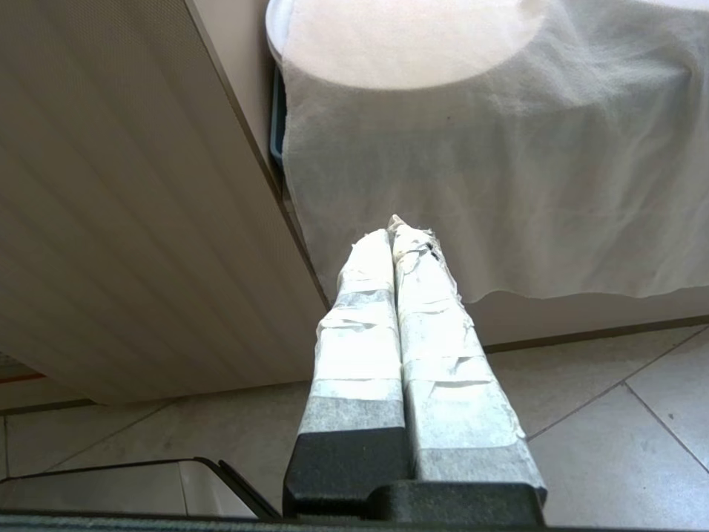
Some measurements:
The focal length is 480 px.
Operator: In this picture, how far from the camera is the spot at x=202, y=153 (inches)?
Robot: The depth is 13.3 inches.
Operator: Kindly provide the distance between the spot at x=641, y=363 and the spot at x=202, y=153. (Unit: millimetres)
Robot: Looks like 648 millimetres.
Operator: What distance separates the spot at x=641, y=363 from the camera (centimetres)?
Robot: Roughly 66.6 centimetres from the viewpoint.
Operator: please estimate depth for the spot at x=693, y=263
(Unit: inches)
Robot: Maybe 19.7 inches.
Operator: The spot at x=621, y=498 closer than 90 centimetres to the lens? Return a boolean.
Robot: true
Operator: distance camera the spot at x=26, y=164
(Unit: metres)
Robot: The depth is 0.332 metres.
